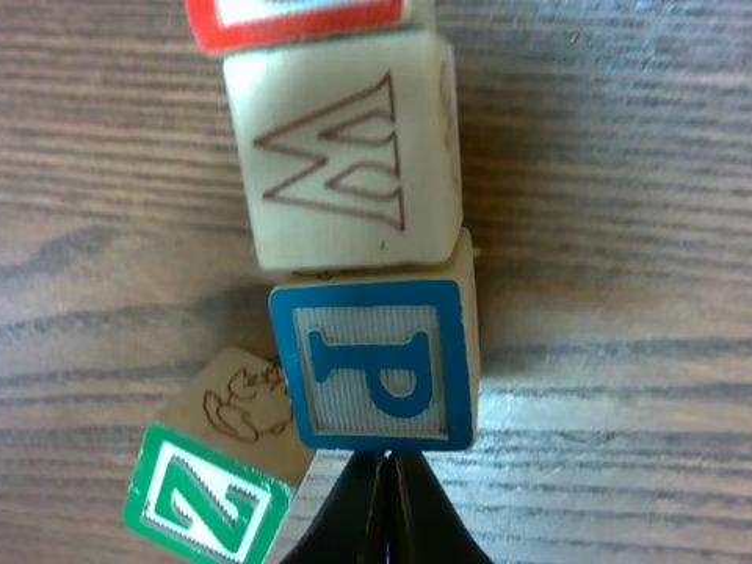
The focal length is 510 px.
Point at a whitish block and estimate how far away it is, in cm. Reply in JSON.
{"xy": [343, 104], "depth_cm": 6.7}
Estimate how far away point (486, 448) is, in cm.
11.6
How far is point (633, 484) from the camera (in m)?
0.112
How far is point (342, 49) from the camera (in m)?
0.065
